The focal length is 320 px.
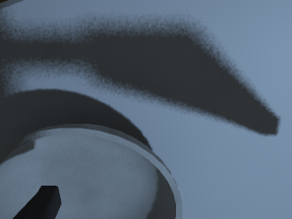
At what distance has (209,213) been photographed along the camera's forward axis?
184 millimetres

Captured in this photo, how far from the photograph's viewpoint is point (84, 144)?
0.162m

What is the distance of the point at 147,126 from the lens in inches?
6.24

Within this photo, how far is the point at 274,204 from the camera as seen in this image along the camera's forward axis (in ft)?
0.582

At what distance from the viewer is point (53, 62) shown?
0.479ft

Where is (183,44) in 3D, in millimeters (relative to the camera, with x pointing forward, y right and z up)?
(137, 16, 28)

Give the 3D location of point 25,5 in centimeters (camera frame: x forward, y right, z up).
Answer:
(13.5, -4.9, 4.3)

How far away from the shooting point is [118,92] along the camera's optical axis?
151mm

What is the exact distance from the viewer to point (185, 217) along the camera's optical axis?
7.36 inches

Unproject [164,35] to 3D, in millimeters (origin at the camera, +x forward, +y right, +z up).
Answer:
(136, 8, 32)

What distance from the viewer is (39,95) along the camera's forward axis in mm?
155

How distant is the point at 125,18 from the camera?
5.27 inches
